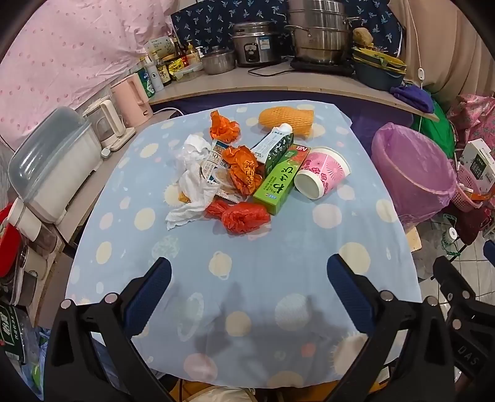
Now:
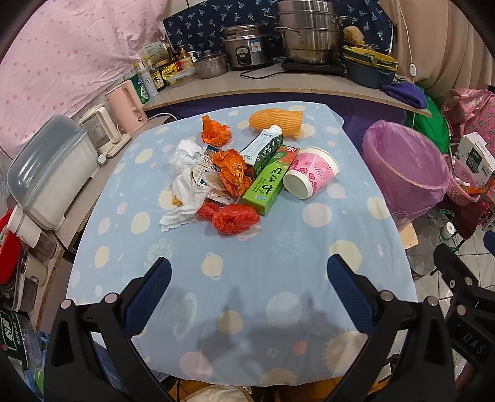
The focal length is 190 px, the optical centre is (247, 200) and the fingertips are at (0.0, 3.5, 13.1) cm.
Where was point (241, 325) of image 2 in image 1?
[249, 327]
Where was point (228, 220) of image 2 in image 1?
[238, 219]
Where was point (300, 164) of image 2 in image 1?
[312, 163]
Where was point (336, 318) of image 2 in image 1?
[344, 321]
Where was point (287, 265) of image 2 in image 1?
[296, 266]
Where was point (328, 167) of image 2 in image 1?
[340, 168]
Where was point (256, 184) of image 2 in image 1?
[267, 182]
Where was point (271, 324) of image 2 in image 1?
[280, 326]
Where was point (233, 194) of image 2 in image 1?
[243, 192]
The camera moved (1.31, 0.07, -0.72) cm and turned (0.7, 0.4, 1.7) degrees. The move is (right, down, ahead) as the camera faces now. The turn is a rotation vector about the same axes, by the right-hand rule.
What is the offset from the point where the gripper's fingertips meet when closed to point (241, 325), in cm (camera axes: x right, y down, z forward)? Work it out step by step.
Same point in image 1: (249, 327)
Lens distortion: too large to triangulate
Estimated depth ≈ 20.4 cm
Right of the camera ≈ -0.8 cm
Down from the camera ≈ 15.8 cm
From the fingertips = (right, down, depth) - fingertips = (-0.8, 15.8, 20.4) - (0.0, 3.5, 13.1) = (-0.8, 12.3, 7.3) cm
Would the fingertips close on that exact spot? no
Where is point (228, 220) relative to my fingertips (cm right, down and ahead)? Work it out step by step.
Same point in image 1: (238, 219)
Lens distortion: small
Without the rotation = (238, 219) rotated by (-0.7, -0.4, -1.7) degrees = (237, 222)
Shift in x = 237 - 228 = 9 px, too small to triangulate
Estimated depth ≈ 27.1 cm
Right of the camera = (x - centre x) × depth / focal length = (228 - 247) × 27.1 / 190 = -2.7 cm
Down from the camera = (y - centre y) × depth / focal length = (220 - 200) × 27.1 / 190 = 2.9 cm
From the fingertips = (right, down, depth) - fingertips = (-2.7, 2.9, 27.1) - (0.0, 3.5, 13.1) = (-2.7, -0.6, 14.0) cm
Would the fingertips close on that exact spot? no
